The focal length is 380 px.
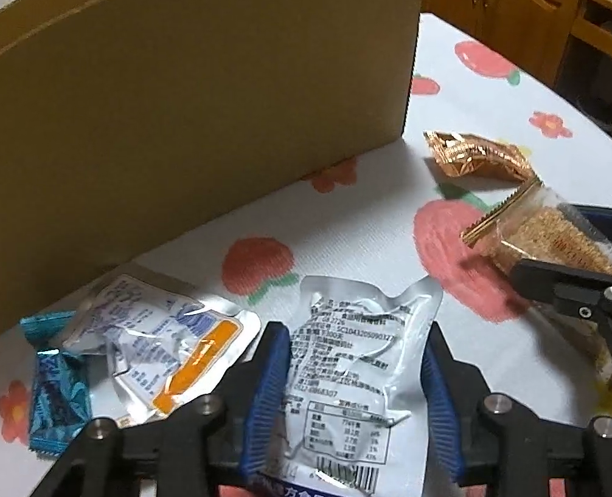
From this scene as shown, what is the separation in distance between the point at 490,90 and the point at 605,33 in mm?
1013

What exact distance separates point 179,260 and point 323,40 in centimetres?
12.3

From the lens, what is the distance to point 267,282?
0.170 meters

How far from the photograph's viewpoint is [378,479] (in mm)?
90

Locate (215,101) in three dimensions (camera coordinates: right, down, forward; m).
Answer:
(-0.038, -0.059, 0.140)

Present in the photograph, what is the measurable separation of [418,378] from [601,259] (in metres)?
0.108

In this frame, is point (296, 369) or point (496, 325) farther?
point (496, 325)

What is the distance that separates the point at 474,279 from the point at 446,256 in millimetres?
18

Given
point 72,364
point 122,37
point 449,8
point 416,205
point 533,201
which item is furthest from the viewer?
point 449,8

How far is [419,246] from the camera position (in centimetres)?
17.4

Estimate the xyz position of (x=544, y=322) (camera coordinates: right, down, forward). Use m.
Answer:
(0.107, 0.035, 0.142)

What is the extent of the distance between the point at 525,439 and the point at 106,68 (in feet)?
0.519

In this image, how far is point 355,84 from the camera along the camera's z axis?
16.9 centimetres

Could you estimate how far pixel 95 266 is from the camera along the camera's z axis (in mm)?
169

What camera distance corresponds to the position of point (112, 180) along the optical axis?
141 mm

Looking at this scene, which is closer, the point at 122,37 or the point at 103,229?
the point at 122,37

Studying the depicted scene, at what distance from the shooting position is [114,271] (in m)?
0.178

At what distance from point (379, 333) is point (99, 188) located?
125 millimetres

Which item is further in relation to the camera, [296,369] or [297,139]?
[297,139]

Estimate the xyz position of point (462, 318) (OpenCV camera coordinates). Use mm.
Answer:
(67, 31, 149)

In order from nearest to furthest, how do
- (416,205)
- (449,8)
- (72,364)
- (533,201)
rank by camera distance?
(72,364) → (533,201) → (416,205) → (449,8)

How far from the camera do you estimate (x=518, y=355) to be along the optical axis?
0.445ft

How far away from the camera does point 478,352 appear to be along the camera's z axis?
0.139m
